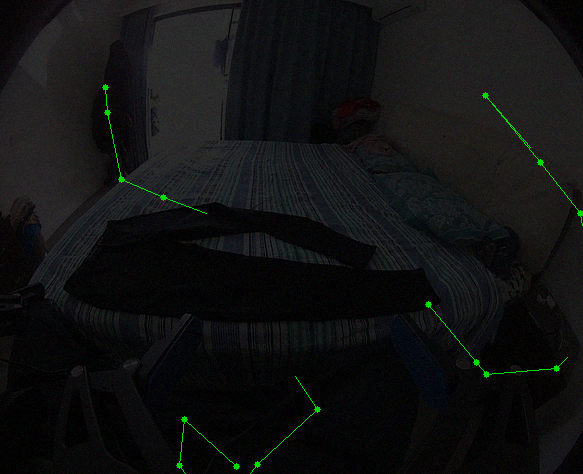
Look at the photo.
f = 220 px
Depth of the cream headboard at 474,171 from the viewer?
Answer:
0.799m
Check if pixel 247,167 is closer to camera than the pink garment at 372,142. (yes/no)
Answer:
yes
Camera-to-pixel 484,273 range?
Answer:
0.542m
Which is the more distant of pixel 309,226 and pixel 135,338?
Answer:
pixel 309,226
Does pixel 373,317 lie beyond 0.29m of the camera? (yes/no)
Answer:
yes
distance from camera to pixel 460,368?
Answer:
0.062m
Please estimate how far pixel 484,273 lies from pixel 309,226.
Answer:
0.621m
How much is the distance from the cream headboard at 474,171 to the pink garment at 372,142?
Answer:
0.892m
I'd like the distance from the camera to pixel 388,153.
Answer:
1.346m
